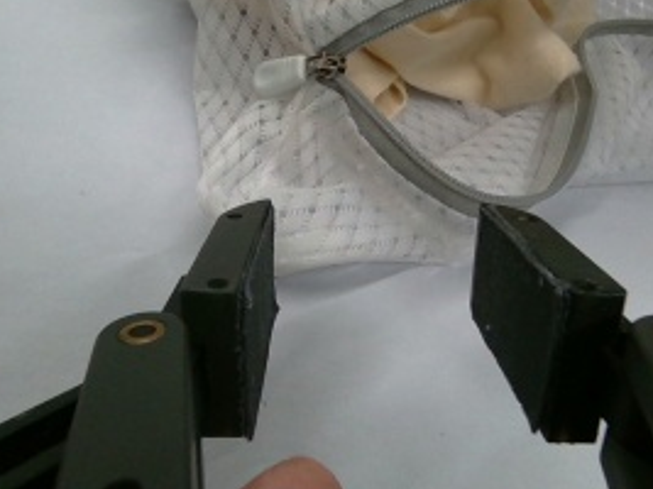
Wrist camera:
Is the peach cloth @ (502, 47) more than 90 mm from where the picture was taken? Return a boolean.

True

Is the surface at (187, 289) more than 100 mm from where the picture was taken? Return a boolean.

False

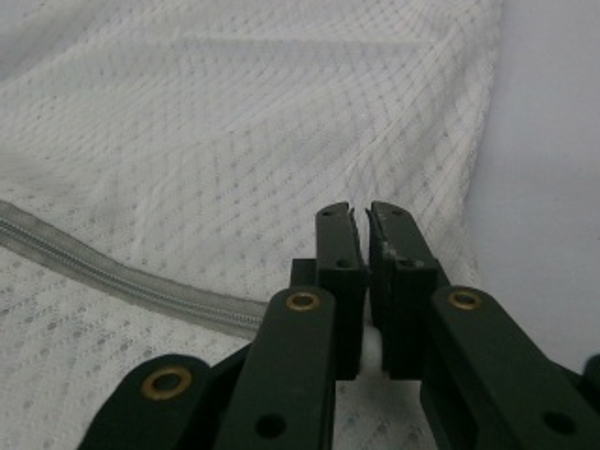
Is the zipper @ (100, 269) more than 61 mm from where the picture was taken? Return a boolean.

True

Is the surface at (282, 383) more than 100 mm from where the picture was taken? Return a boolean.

False

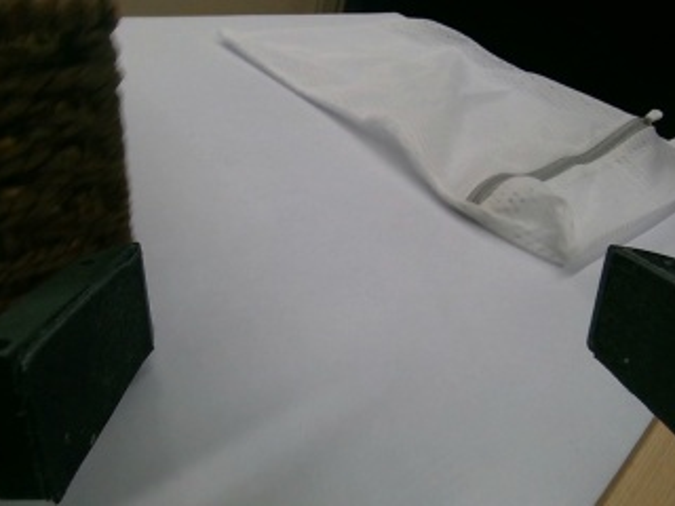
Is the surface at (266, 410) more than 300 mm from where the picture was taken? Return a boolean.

False

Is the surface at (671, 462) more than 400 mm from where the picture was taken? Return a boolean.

False

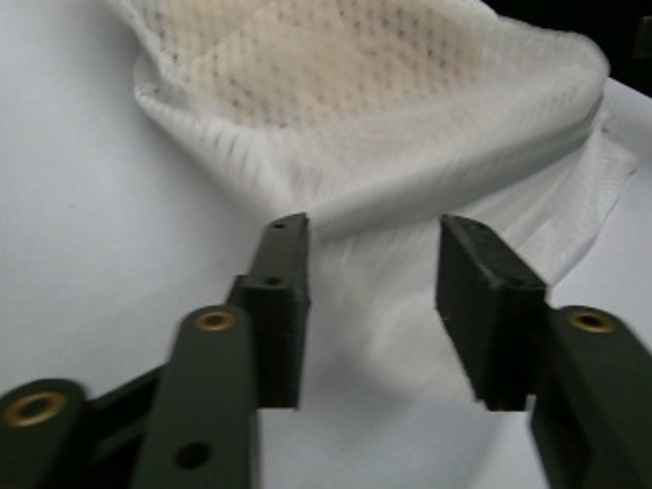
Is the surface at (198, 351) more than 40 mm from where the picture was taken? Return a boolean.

True

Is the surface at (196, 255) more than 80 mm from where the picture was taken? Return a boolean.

True

